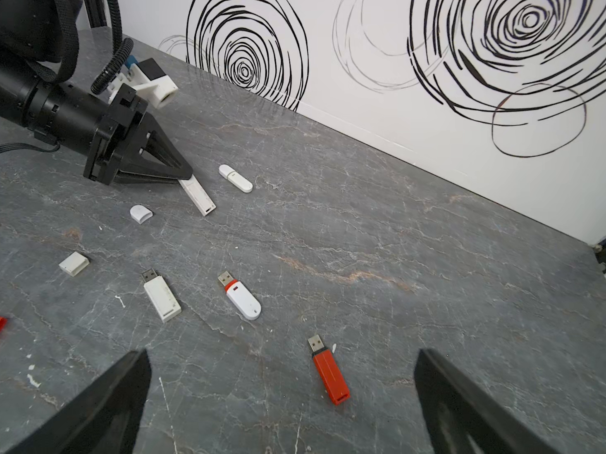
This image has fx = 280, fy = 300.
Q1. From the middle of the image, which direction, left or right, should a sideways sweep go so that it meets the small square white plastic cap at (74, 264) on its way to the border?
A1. Left.

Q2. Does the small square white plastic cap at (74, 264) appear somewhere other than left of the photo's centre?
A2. No.

